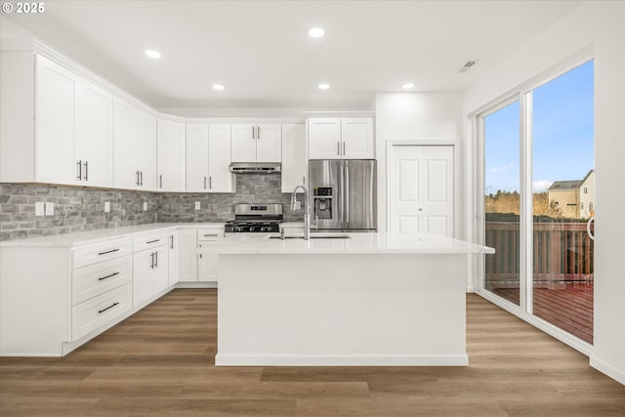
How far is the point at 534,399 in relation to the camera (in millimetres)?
2045

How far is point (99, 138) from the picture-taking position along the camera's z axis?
3395 mm

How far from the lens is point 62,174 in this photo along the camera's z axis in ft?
9.49

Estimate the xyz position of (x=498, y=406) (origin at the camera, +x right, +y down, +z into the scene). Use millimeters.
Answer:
(1085, 1156, 1971)

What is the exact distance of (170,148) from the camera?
4.87 m

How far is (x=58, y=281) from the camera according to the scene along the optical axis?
263cm

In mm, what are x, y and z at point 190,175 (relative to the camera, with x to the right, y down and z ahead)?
(-1793, -490, 4984)

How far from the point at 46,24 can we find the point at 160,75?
1233mm

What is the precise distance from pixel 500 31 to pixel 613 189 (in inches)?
66.1

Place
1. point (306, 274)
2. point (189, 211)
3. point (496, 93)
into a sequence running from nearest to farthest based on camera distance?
1. point (306, 274)
2. point (496, 93)
3. point (189, 211)

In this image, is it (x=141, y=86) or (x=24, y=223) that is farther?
(x=141, y=86)

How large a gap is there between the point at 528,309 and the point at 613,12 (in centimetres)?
260

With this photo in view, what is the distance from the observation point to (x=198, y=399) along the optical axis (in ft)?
6.74

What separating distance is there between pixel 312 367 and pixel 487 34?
10.6ft

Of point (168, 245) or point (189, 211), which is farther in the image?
point (189, 211)

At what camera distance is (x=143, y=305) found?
12.8ft

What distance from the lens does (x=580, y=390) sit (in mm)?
2146

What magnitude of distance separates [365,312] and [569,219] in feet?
6.52

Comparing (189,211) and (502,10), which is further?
(189,211)

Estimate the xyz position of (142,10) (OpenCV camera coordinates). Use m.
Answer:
(-1.35, -1.57, 2.67)

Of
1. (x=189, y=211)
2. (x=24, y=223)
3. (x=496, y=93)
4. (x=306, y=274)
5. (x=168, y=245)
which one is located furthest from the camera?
(x=189, y=211)

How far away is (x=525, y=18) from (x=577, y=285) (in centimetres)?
229

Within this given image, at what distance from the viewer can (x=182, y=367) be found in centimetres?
246
